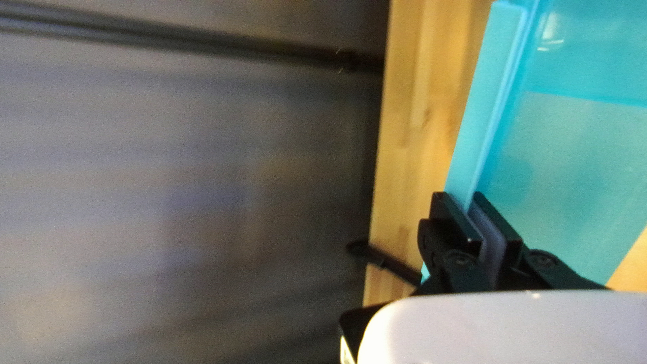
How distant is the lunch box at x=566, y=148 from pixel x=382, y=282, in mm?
575
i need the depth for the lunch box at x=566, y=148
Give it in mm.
145
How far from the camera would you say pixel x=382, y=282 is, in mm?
686
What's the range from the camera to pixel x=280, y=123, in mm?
713
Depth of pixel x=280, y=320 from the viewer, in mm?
792
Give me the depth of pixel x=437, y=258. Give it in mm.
131
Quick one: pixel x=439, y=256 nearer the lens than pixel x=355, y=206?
yes
